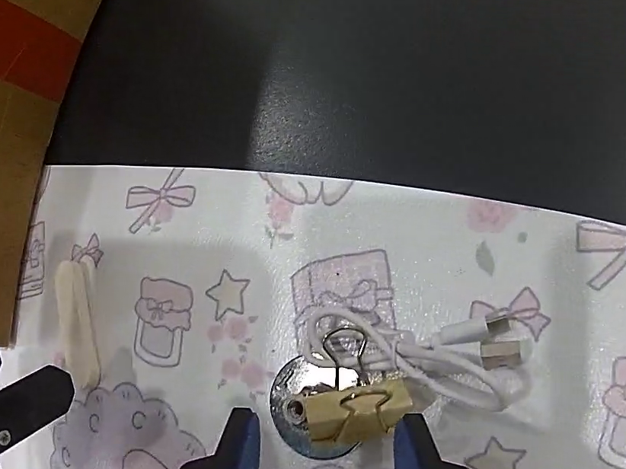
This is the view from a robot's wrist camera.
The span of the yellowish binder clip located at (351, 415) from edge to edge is two centimetres.
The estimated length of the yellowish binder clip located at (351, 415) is three centimetres.
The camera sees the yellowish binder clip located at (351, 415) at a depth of fourteen centimetres.
